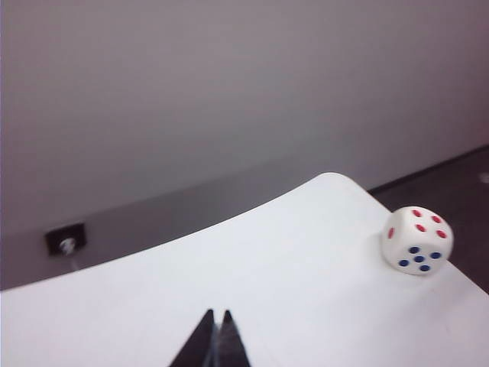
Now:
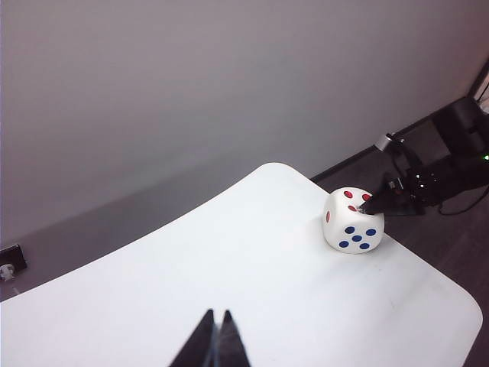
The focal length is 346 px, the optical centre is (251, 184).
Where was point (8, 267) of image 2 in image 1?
[71, 241]
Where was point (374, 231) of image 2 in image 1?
[438, 254]
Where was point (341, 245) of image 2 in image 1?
[400, 263]
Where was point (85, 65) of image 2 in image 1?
[169, 62]
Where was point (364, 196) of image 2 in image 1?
[433, 217]
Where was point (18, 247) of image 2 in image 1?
[82, 224]
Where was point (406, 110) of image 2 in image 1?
[467, 136]
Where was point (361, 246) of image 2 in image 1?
[421, 268]
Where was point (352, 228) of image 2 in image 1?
[416, 249]
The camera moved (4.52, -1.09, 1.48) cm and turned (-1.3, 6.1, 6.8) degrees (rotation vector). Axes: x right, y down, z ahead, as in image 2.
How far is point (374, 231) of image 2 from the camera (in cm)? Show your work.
In image 1: (438, 254)
Lens distortion: small
With the camera's turn undone = (438, 254) rotated by (1.3, -6.1, -6.8) degrees = (398, 223)
Disparity in x = 398 - 374 = 24 px
Pixels from centre = 398 - 251 = 147 px
Depth = (focal length · move right - pixels from centre · move ahead) / disparity = (346 · 4.52 - 147 · 1.48) / 24 = (1563.92 - 217.56) / 24 = 1346.36 / 24 = 56.1 cm
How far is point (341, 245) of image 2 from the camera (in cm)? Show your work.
In image 1: (400, 263)
Lens distortion: small
With the camera's turn undone = (400, 263) rotated by (1.3, -6.1, -6.8) degrees = (365, 237)
Disparity in x = 365 - 341 = 24 px
Pixels from centre = 365 - 251 = 114 px
Depth = (focal length · move right - pixels from centre · move ahead) / disparity = (346 · 4.52 - 114 · 1.48) / 24 = (1563.92 - 168.72) / 24 = 1395.2 / 24 = 58.1 cm
